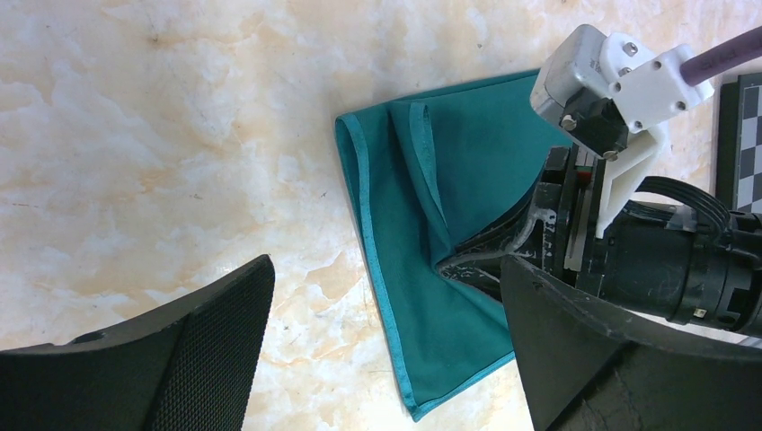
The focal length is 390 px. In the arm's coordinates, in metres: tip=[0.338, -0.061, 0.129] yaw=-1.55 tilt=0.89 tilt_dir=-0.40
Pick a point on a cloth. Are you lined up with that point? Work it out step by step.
Cloth: pixel (443, 150)
Going straight down, the gripper lands at: (308, 232)
Gap right in the image: about 0.100 m
Gap up in the image: about 0.056 m
Image right, in the arm's axes = (cos(yaw), sin(yaw)) = (cos(-1.55), sin(-1.55)) = (0.021, -1.000)
Image up, in the arm's axes = (-sin(yaw), cos(yaw)) = (1.000, 0.021)
Move = gap right * image right + gap up * image up = 0.100 * (0.021, -1.000) + 0.056 * (1.000, 0.021) = (0.058, -0.099) m
Goal = tip + move = (0.338, -0.061) + (0.058, -0.099) = (0.396, -0.160) m
Length of the move = sqrt(0.058^2 + (-0.099)^2) = 0.115 m
Lined up (within 0.02 m)? 0.115 >= 0.02, so no
